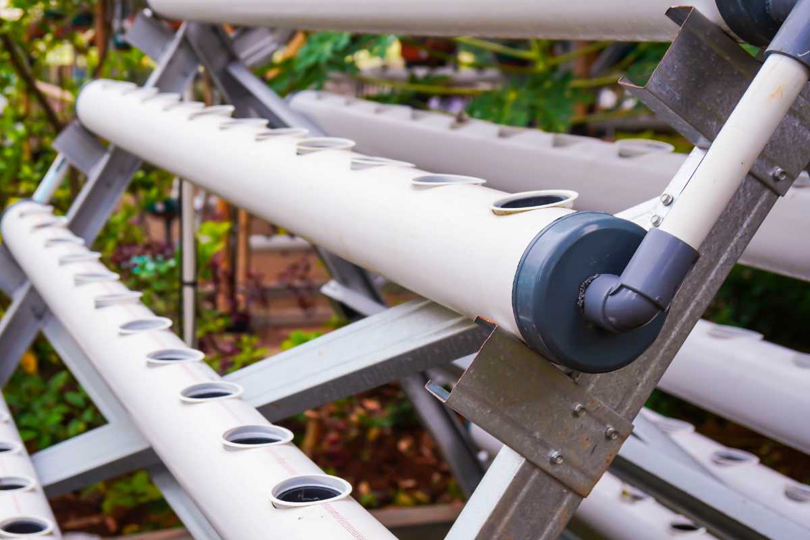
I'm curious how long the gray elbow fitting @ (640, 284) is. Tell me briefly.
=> Best guess, 3.2 in.
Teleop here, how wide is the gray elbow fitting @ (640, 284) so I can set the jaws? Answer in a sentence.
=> I'd say 1.5 in.
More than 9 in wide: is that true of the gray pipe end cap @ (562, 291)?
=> no
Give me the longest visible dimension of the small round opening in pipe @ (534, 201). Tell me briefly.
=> 2.7 in end to end.
